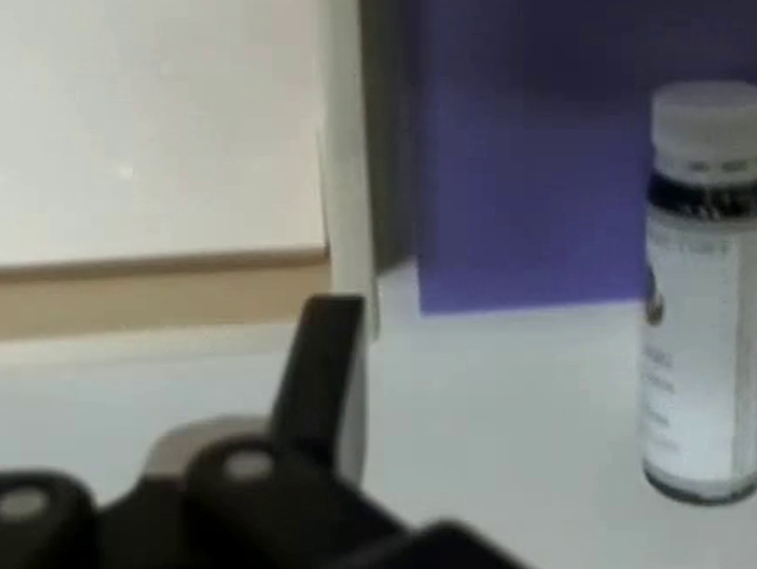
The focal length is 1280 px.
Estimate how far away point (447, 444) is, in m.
0.268
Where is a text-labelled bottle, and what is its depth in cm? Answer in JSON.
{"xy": [712, 192], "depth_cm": 23.5}
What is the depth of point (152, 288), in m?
0.245
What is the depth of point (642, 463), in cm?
26.5
